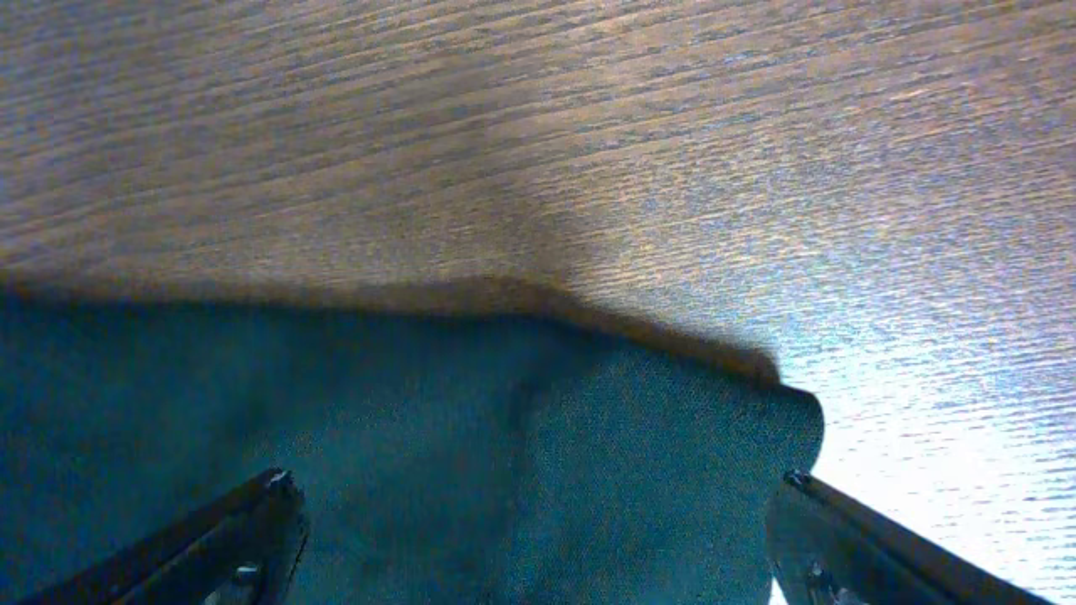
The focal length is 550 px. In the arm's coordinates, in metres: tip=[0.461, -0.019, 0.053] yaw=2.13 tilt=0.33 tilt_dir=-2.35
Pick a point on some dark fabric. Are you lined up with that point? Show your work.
Dark fabric: pixel (535, 464)
Where the gripper would land: (549, 405)
Offset right in the image ≈ -0.004 m
Offset up in the image ≈ -0.018 m
Image right, in the arm's axes = (cos(yaw), sin(yaw)) = (cos(2.13), sin(2.13)) = (-0.531, 0.848)
Image up, in the arm's axes = (-sin(yaw), cos(yaw)) = (-0.848, -0.531)
Move = offset right × image right + offset up × image up = -0.004 × (-0.531, 0.848) + (-0.018) × (-0.848, -0.531) = (0.017, 0.006) m
Target = tip + move = (0.461, -0.019) + (0.017, 0.006) = (0.478, -0.013) m
Distance to move = √(0.017² + 0.006²) = 0.018 m
Lined up (within 0.02 m)? 0.018 < 0.02, so yes
